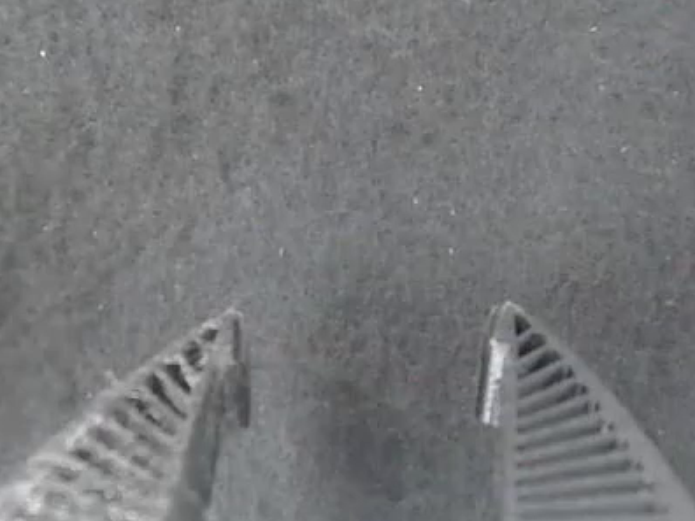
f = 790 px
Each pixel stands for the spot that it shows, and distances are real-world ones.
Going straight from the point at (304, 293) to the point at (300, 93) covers 38 mm.
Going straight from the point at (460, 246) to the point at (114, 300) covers 64 mm.
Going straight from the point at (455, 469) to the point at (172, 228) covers 67 mm.
